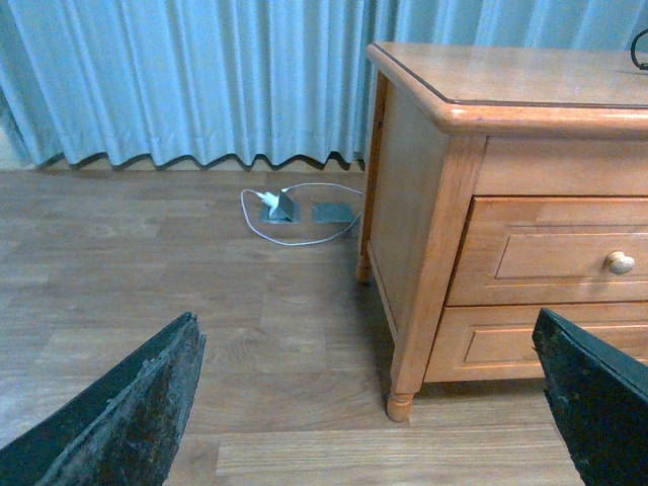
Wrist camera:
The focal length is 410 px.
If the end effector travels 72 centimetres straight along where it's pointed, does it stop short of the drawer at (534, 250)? No
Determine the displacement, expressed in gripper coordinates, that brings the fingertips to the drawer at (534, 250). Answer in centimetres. 23.2 centimetres right, 16.6 centimetres down, 31.9 centimetres forward
